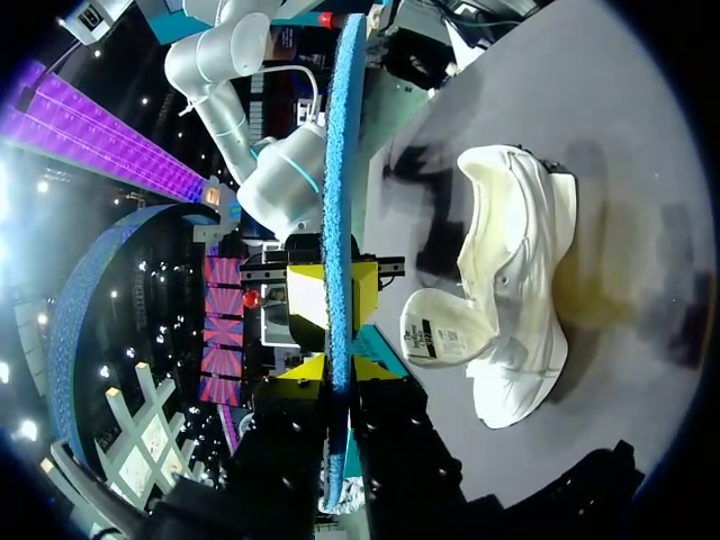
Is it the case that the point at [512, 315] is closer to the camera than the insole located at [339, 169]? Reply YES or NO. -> NO.
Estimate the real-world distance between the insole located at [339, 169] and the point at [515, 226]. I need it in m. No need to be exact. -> It's about 0.18 m.
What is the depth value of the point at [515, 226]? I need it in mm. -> About 168 mm from the camera.
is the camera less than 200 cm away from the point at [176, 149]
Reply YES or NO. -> NO.
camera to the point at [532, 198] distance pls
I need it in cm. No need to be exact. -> Around 14 cm.
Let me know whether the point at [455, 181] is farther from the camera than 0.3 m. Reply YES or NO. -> YES.
